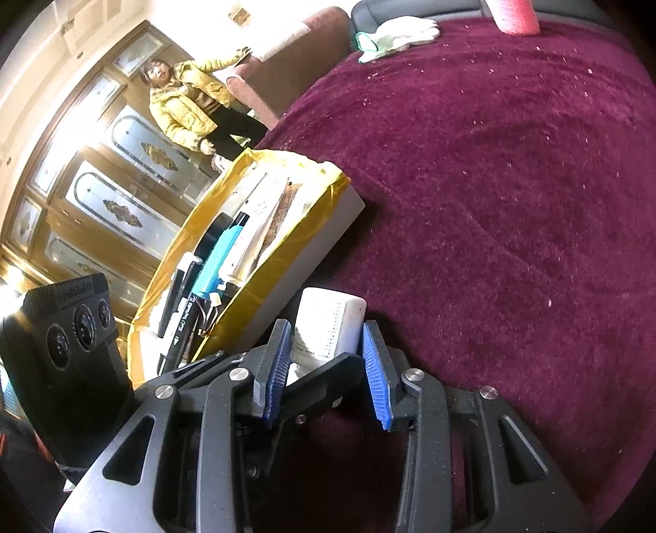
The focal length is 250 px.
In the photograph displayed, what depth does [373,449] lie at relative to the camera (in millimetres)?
102

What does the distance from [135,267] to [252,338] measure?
329.2cm

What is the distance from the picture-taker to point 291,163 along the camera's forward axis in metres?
0.21

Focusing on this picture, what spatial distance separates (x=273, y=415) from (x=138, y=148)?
10.862 ft

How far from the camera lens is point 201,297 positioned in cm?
18.2

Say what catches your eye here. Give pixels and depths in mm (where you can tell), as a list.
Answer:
- box [287,246]: 156 mm
- yellow jacket [185,103]
- white bottle [332,324]: 114 mm

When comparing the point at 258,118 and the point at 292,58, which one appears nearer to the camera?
the point at 292,58

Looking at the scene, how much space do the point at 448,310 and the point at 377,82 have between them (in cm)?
33.1

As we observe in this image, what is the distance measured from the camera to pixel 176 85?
1.04m

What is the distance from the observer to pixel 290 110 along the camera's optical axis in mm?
394

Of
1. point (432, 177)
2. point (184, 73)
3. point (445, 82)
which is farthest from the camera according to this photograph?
point (184, 73)

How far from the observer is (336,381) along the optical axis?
0.10 meters

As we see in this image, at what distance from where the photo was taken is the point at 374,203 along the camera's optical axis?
0.18m

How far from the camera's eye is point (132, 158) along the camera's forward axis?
210.6 centimetres

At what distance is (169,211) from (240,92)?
2133 millimetres

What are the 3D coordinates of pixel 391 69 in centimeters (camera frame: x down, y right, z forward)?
(-29.8, 10.0, 28.2)

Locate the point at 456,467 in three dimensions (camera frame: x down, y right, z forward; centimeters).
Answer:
(8.8, 5.8, 7.4)

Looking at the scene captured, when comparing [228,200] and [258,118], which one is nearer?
[228,200]
